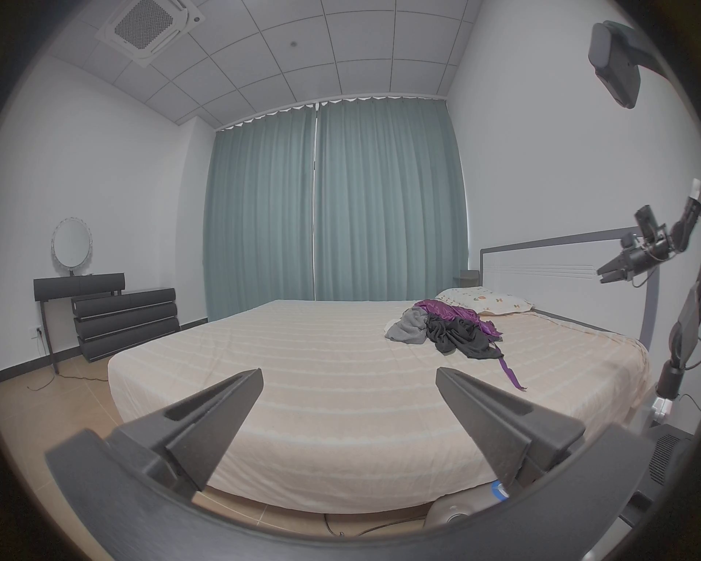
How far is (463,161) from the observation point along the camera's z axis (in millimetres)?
1689

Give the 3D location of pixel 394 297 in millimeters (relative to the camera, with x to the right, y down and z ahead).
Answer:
(469, 181, 1958)

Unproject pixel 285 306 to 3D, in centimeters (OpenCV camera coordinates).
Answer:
(-50.6, 20.5, 144.3)

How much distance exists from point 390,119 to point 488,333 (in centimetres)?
243.1

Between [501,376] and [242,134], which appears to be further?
[242,134]

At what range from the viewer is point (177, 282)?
6.000ft

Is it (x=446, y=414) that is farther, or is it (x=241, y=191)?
(x=241, y=191)

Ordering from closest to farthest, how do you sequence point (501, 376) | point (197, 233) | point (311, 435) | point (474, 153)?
point (311, 435), point (501, 376), point (474, 153), point (197, 233)

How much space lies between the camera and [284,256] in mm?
2064

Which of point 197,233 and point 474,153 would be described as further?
point 197,233

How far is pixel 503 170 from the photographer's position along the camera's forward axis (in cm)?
108.8

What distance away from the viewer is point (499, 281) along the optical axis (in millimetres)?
1256

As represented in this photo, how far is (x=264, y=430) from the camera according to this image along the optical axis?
28.4cm

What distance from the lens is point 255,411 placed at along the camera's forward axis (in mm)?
325

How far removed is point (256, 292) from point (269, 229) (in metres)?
0.76

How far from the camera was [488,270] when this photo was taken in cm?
141.8

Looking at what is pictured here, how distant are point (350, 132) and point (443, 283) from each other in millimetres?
2043

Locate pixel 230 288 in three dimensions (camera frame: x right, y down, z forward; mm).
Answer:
(-1522, 103, 2176)

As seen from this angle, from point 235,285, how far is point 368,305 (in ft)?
5.62

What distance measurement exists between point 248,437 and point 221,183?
9.468 ft

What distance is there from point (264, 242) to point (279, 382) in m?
1.96

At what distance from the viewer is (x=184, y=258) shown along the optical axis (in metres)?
1.91

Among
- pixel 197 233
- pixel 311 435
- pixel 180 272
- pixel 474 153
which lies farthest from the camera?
pixel 197 233
